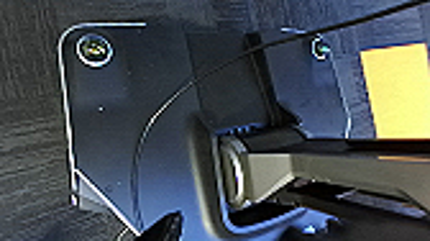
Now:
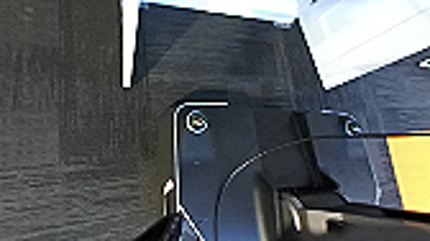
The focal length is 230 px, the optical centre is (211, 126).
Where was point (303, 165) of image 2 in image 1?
[258, 100]
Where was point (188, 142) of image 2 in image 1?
[84, 80]
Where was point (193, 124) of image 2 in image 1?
[87, 54]
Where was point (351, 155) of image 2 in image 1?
[318, 82]
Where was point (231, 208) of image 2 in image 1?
[156, 164]
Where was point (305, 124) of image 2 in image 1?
[260, 47]
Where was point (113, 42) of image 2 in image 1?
out of view
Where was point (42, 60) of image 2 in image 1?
out of view
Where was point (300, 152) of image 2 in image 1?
[255, 84]
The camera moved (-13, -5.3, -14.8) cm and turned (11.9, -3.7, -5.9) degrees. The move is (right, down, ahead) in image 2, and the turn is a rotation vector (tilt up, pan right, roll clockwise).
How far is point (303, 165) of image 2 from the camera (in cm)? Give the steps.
Same point in image 1: (258, 100)
Lens distortion: small
Without the rotation = (258, 100) rotated by (-11.9, 3.7, 5.9) degrees = (274, 154)
Disparity in x = 274 - 303 = -29 px
Pixels from centre = 274 - 211 = 63 px
Depth = (focal length * move right - pixels from centre * move ahead) / disparity = (230 * (-13) - 63 * (-14.8)) / (-29) = (-2990 - (-932.4)) / (-29) = -2057.6 / (-29) = 71.0 cm
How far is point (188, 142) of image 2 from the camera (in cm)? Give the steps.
Same point in image 1: (84, 80)
Lens distortion: small
Without the rotation = (84, 80) rotated by (-11.9, 3.7, 5.9) degrees = (108, 118)
Disparity in x = 108 - 188 = -80 px
Pixels from centre = 108 - 211 = -103 px
Depth = (focal length * move right - pixels from centre * move ahead) / disparity = (230 * (-13) - (-103) * (-14.8)) / (-80) = (-2990 - 1524.4) / (-80) = -4514.4 / (-80) = 56.4 cm
